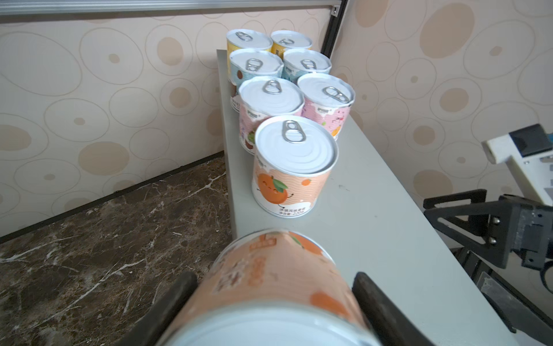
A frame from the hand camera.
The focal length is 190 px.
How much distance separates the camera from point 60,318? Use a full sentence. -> In this image, the depth of point 60,318 is roughly 0.385 m.
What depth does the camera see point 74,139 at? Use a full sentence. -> The camera sees point 74,139 at a depth of 0.449 m.
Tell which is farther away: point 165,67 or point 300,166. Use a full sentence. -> Of point 165,67 and point 300,166, the one farther from the camera is point 165,67.
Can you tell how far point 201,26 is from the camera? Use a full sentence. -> The picture puts point 201,26 at a depth of 0.462 m.
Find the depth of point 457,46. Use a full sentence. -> The depth of point 457,46 is 0.474 m.
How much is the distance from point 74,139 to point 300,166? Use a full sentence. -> The distance of point 74,139 from point 300,166 is about 0.571 m.
